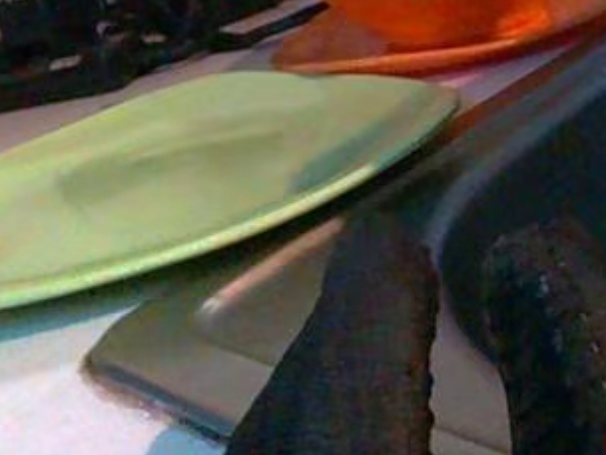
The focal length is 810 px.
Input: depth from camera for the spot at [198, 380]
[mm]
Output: 203 mm
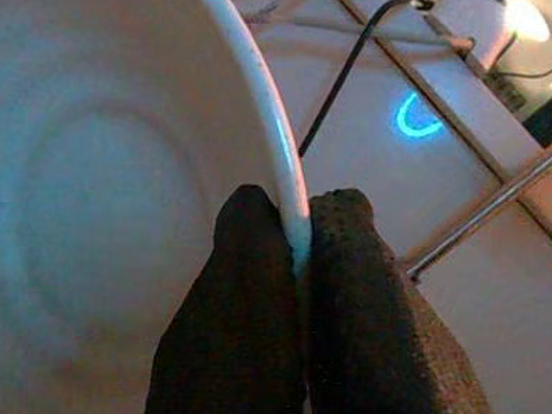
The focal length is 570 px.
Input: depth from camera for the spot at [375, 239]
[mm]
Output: 79 mm
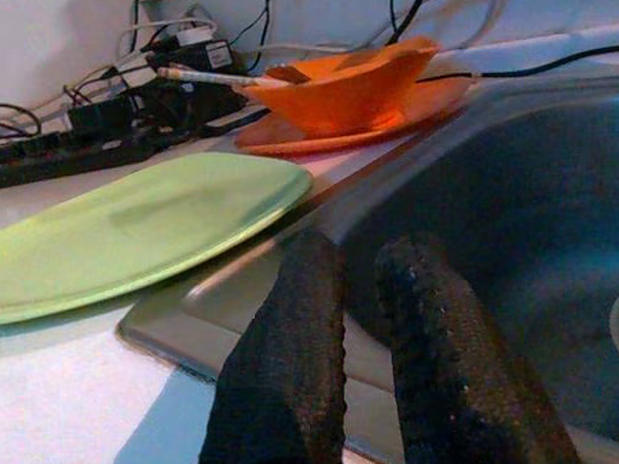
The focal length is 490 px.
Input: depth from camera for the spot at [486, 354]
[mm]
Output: 65 mm
